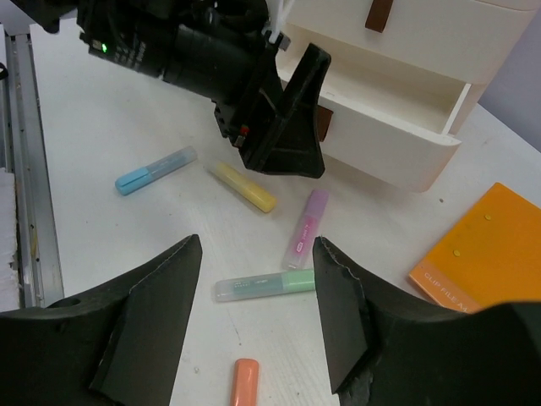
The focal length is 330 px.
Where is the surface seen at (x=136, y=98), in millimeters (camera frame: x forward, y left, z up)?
(556, 227, 185)

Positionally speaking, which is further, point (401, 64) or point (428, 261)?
point (401, 64)

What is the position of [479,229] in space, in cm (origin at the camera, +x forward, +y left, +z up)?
(41.3, -26.3, -2.7)

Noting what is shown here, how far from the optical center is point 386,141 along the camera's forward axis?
33.5 cm

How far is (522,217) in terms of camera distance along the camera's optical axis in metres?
0.44

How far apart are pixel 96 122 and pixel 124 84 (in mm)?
103

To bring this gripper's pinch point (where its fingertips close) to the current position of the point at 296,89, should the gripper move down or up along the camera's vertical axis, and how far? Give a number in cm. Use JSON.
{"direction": "up", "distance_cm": 9.9}

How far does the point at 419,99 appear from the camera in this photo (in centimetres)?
43.6

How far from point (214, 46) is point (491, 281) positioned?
374 millimetres

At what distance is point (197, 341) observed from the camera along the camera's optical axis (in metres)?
0.34

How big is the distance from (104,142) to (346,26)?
373 mm

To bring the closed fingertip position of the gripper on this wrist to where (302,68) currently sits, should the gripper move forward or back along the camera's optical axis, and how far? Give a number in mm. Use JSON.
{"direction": "forward", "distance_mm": 76}

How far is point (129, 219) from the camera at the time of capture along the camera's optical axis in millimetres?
417

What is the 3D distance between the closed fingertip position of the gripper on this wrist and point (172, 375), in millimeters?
62

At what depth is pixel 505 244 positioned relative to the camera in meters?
0.40

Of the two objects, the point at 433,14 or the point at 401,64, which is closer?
the point at 433,14

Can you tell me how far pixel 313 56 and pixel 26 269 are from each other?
0.39 m

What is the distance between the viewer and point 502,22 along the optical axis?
1.019 ft

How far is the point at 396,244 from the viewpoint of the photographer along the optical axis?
16.24 inches

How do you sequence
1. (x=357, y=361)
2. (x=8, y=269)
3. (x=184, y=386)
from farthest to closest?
(x=8, y=269)
(x=184, y=386)
(x=357, y=361)

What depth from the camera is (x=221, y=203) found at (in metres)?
0.44

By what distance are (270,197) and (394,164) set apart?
0.15 metres

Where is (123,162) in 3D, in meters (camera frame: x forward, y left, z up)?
(0.471, 0.210, 0.065)

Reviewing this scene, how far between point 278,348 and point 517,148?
19.42 inches

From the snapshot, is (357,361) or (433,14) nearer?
(357,361)

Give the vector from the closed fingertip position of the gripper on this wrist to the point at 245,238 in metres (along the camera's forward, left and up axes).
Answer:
(0.259, 0.025, -0.021)

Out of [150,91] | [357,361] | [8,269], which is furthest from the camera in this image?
[150,91]
